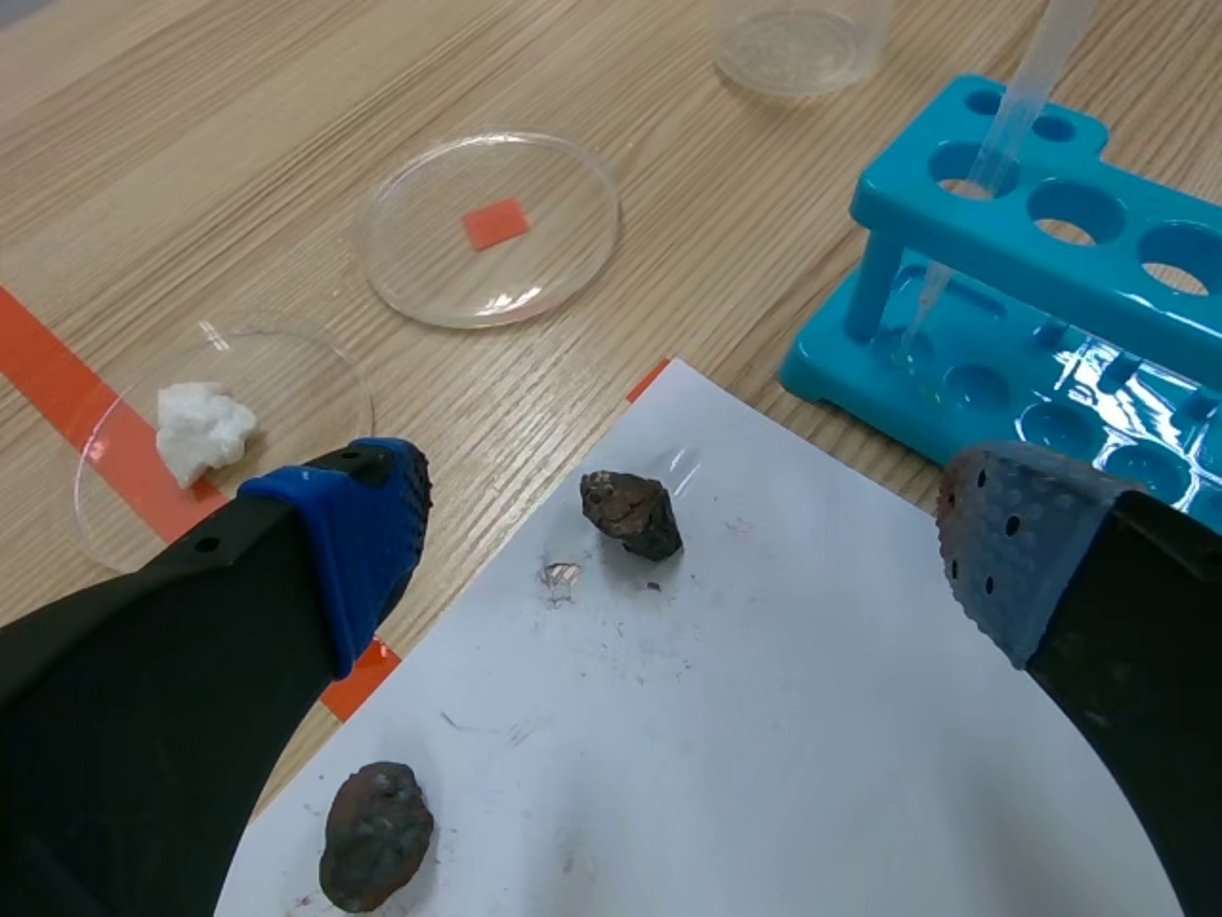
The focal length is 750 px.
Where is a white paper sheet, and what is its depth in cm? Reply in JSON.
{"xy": [821, 747], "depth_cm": 17.2}
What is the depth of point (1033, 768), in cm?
16.7
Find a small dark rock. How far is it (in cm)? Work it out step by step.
Position in the image: (631, 512)
Edges: (583, 503), (677, 526)
Apparent span = √((677 - 583)² + (526 - 503)²) = 97 px
Physical span ≈ 2.5 cm
Depth = focal length × physical span / apparent span = 750 × 2.5 / 97 = 19.3 cm
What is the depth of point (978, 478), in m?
0.106
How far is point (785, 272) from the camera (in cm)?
24.5
